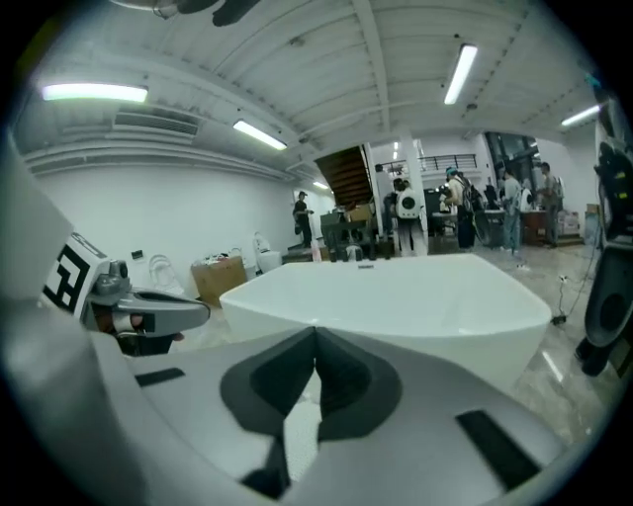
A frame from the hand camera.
### Which is the closer of the two, the spot at (202, 293) or the spot at (271, 199)?
spot at (202, 293)

### What's the depth to the spot at (241, 175) (m)?
3.24

### Depth estimate for the spot at (225, 177), please. In m, please.
2.83

### Depth reading at the spot at (224, 221) (m)?
2.84

### The spot at (210, 148) is how far from the camera (m)?
2.30

